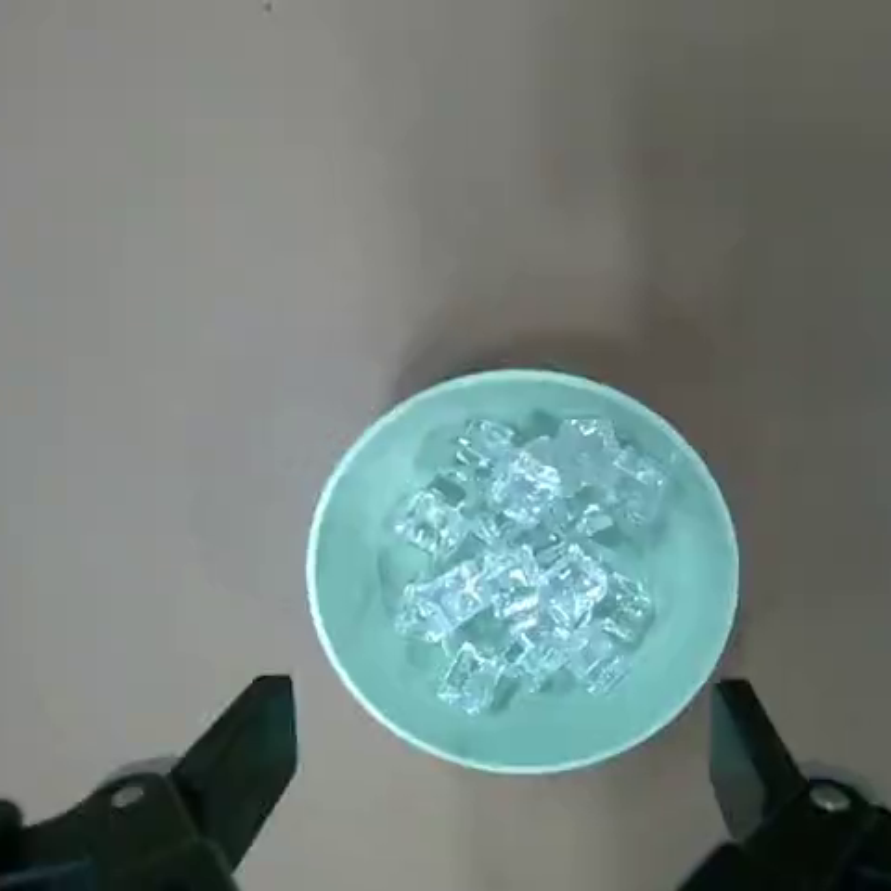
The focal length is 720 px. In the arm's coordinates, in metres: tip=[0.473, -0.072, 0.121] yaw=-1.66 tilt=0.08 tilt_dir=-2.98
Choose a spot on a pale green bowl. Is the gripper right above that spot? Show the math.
Pale green bowl: pixel (548, 734)
Going straight down, the gripper lands at: (520, 542)
Offset right in the image: about 0.010 m
Offset up in the image: about -0.066 m
Image right, in the arm's axes = (cos(yaw), sin(yaw)) = (cos(-1.66), sin(-1.66)) = (-0.089, -0.996)
Image up, in the arm's axes = (-sin(yaw), cos(yaw)) = (0.996, -0.089)
Move = offset right * image right + offset up * image up = 0.010 * (-0.089, -0.996) + (-0.066) * (0.996, -0.089) = (-0.067, -0.004) m
New position = tip + move = (0.473, -0.072) + (-0.067, -0.004) = (0.406, -0.076) m
Distance to move = sqrt((-0.067)^2 + (-0.004)^2) = 0.067 m
Lined up (within 0.02 m)? 0.067 >= 0.02, so no
